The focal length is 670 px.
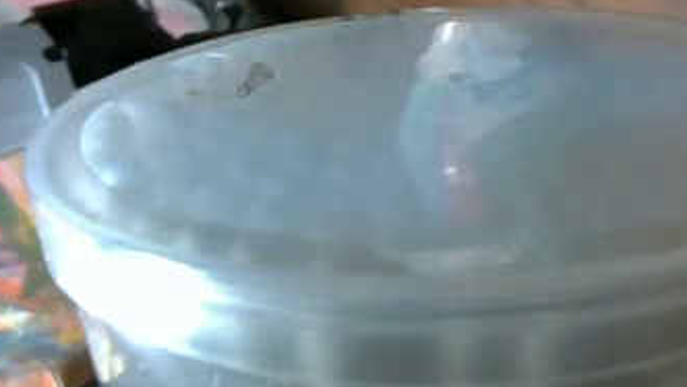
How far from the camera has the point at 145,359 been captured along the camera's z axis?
0.07 meters

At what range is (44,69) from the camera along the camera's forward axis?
1.316ft

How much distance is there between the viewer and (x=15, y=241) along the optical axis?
1278 mm

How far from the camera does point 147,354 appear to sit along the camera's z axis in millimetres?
74

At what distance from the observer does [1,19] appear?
3.265 ft

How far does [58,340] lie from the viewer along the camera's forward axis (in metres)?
1.50

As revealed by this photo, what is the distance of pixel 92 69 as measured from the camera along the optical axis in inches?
16.15

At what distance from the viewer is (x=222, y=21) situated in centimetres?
54.5

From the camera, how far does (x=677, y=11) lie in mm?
262
